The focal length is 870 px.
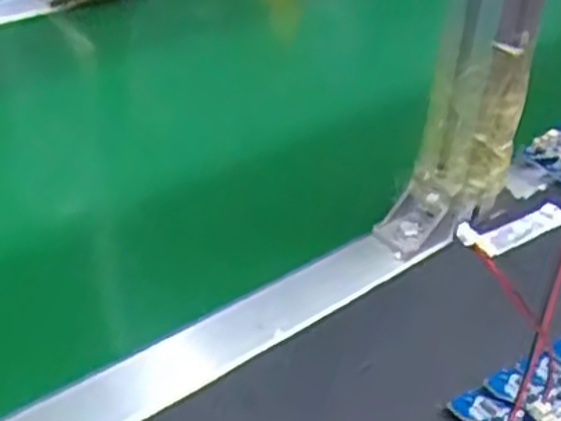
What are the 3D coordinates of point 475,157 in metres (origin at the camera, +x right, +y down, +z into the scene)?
(0.120, -0.033, 0.531)

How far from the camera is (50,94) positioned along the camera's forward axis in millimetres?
905

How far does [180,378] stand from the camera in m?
0.464

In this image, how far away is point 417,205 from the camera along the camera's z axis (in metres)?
0.568

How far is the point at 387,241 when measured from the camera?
0.561m

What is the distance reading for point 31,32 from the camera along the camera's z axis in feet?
2.971

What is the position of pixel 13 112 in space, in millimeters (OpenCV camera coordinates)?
(-279, -100, 954)

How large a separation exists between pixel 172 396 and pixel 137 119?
0.475 meters

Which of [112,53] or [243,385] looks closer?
[243,385]

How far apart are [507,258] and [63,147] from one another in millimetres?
527

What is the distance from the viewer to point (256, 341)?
1.604ft

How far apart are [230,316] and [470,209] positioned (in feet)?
0.568

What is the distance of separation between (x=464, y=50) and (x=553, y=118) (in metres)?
1.128

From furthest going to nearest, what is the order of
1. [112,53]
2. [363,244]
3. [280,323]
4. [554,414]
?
1. [112,53]
2. [363,244]
3. [280,323]
4. [554,414]

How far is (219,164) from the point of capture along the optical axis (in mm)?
857

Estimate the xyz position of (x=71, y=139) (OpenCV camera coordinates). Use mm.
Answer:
(-210, -70, 911)

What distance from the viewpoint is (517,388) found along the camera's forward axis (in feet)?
1.475

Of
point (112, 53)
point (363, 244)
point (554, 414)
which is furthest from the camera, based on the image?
point (112, 53)

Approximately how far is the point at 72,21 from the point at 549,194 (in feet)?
1.522

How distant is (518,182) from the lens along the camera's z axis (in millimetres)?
640

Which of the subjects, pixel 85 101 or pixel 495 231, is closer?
pixel 495 231

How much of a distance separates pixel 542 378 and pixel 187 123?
1.809ft
